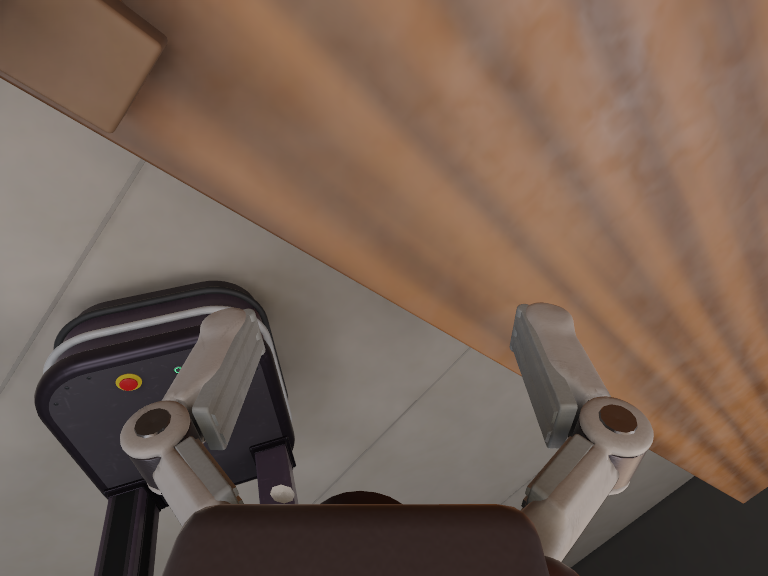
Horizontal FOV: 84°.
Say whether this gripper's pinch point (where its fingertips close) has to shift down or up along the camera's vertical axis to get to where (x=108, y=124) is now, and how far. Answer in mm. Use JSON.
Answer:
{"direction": "up", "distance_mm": 66}

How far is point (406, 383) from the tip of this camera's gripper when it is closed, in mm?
1537

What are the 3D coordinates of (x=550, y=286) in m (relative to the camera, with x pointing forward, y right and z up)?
(0.308, 0.120, 0.001)

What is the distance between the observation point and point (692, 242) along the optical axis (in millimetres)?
333

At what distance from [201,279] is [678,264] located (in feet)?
3.436

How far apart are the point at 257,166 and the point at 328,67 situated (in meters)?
0.053

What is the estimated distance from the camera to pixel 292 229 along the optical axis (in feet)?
0.720

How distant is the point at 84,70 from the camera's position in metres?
0.136

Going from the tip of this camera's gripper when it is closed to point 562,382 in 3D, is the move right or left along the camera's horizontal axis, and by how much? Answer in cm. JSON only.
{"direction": "right", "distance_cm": 3.8}

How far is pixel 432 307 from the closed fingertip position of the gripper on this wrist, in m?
0.166

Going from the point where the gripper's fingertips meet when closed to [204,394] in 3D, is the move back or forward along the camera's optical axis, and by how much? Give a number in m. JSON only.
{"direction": "back", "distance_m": 0.027}

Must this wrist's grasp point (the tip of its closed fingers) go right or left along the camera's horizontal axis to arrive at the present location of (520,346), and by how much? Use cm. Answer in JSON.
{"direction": "right", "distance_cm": 3.5}

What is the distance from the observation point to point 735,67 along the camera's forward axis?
25.2 cm

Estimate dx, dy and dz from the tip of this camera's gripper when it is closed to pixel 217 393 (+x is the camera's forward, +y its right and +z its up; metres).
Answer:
(-0.026, -0.037, -0.013)

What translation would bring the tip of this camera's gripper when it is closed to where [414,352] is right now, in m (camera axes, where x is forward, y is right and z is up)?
(1.412, 0.109, -0.220)

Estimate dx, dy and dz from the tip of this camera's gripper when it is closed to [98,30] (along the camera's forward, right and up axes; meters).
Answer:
(0.012, -0.088, 0.090)

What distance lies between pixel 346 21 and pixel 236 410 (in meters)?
0.158

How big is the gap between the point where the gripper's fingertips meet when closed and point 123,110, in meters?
0.116

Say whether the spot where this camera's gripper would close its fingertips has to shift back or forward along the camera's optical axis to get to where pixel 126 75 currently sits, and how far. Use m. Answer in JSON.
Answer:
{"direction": "forward", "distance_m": 0.020}

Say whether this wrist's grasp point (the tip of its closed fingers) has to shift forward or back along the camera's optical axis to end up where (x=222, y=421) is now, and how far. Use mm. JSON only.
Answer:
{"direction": "back", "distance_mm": 23}
